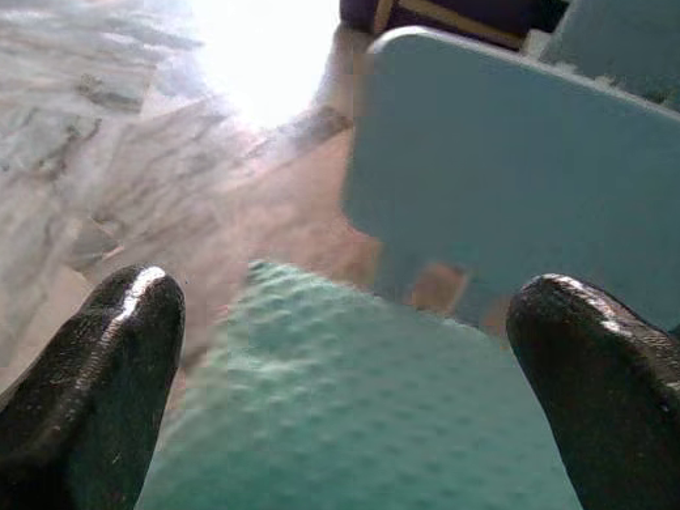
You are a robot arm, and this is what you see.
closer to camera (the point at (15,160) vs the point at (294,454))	The point at (294,454).
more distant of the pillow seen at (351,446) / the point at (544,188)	The point at (544,188).
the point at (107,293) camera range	84 mm.
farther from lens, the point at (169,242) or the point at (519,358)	The point at (169,242).
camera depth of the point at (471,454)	384 mm.
